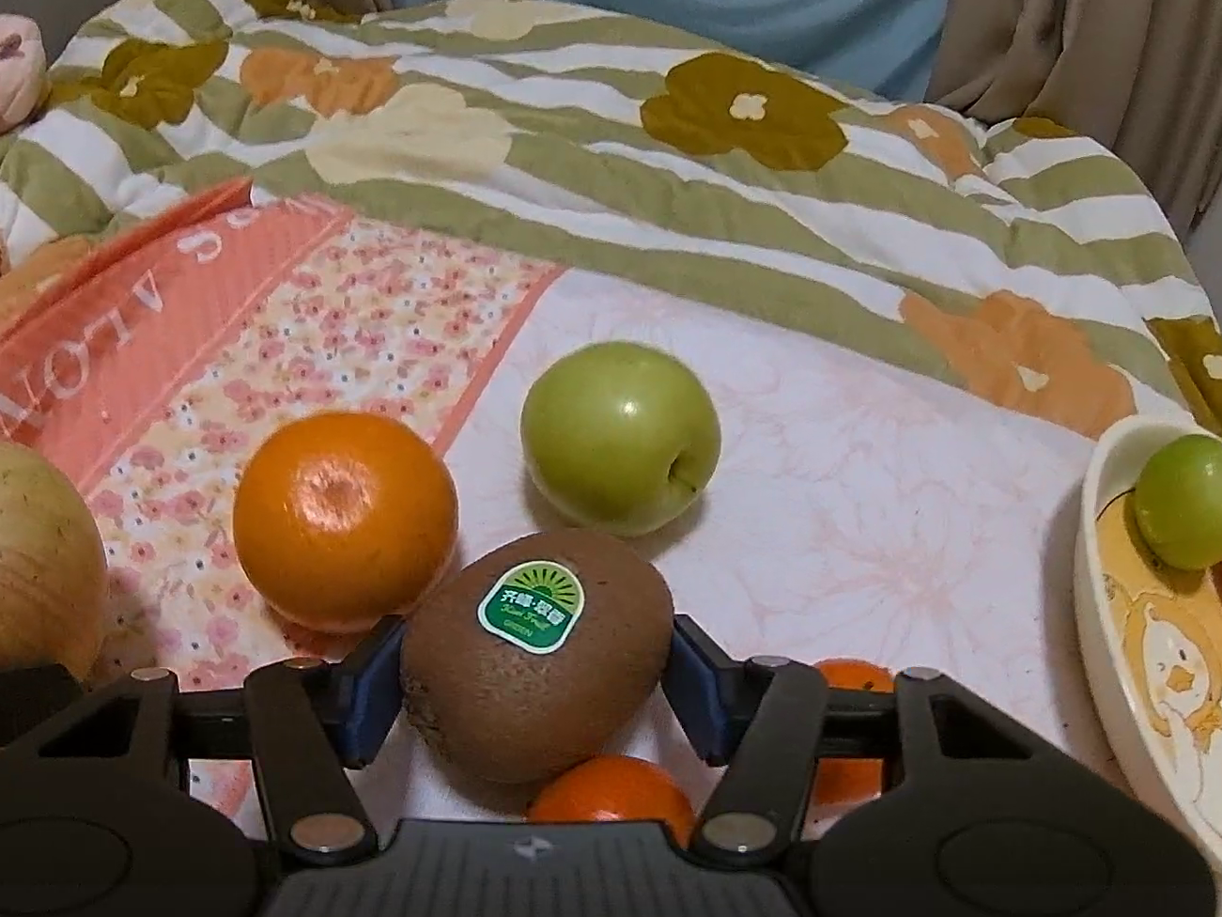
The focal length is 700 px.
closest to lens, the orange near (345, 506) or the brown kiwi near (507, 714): the brown kiwi
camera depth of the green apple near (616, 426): 18 cm
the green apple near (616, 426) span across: 5 cm
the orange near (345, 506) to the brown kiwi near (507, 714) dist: 7 cm
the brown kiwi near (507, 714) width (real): 5 cm
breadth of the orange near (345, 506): 6 cm
